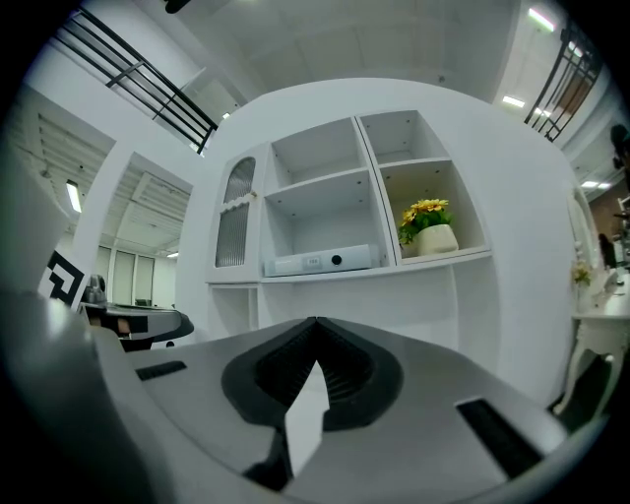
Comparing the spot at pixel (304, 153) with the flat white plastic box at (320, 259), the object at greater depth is the spot at pixel (304, 153).
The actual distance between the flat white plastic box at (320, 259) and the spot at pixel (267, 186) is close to 40 centimetres.
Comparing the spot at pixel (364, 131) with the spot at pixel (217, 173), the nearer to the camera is the spot at pixel (364, 131).
